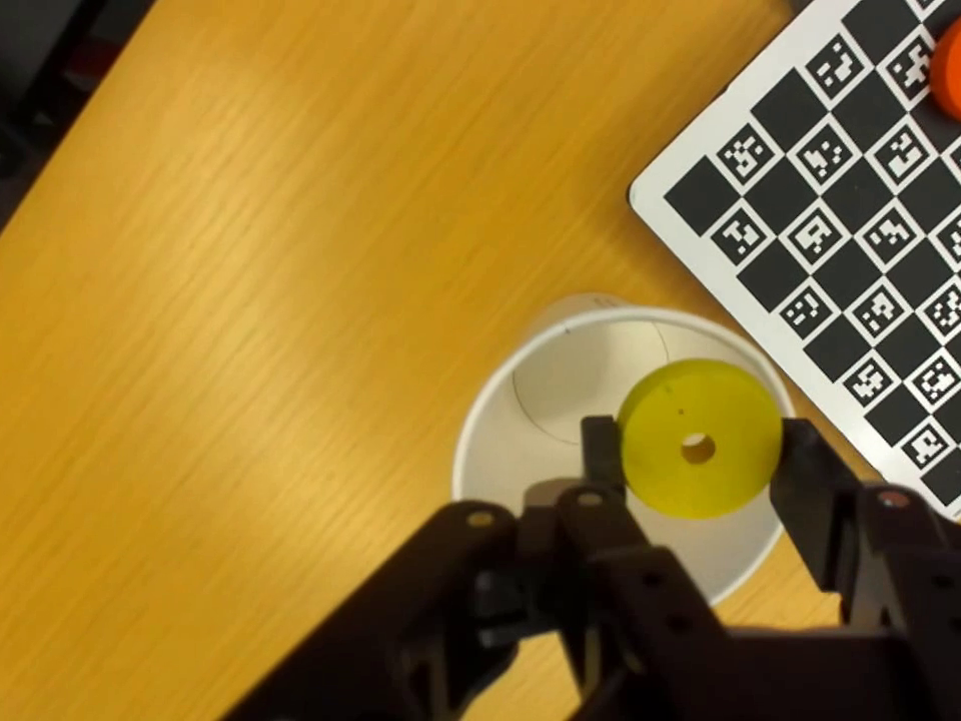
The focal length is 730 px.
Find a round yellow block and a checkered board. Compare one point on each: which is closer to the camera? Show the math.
Round yellow block: at (698, 419), depth ≈ 16.0 cm
Checkered board: at (951, 261), depth ≈ 27.2 cm
Compare the depths: 16.0 < 27.2
Answer: round yellow block
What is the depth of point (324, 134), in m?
0.261
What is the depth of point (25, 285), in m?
0.270
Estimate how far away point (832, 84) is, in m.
0.247
